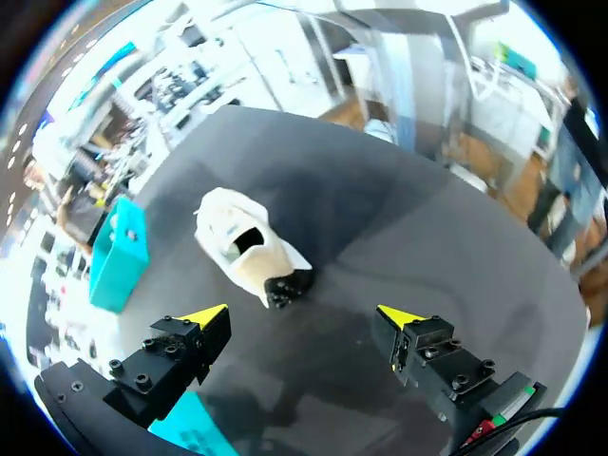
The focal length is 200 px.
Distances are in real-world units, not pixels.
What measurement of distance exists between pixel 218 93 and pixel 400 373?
367.7cm

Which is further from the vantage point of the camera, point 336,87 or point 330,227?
point 336,87

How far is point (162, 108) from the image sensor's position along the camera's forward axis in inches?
114.71

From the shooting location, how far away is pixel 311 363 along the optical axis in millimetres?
238

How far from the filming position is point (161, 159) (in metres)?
2.07

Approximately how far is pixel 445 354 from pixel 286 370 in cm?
26.1

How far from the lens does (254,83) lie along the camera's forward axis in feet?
9.91

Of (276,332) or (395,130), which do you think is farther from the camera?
(395,130)

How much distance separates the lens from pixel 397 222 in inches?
11.35

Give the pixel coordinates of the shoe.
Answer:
(248,247)

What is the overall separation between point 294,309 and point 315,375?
107mm

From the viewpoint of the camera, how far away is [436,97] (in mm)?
408

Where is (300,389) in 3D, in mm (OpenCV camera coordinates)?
(-2, 223, 223)

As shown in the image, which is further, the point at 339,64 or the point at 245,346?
the point at 339,64

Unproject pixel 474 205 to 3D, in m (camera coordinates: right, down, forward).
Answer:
(0.291, -0.045, 0.244)

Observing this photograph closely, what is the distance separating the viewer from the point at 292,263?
278 millimetres

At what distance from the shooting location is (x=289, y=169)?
426 mm

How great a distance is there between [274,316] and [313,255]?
0.379 ft
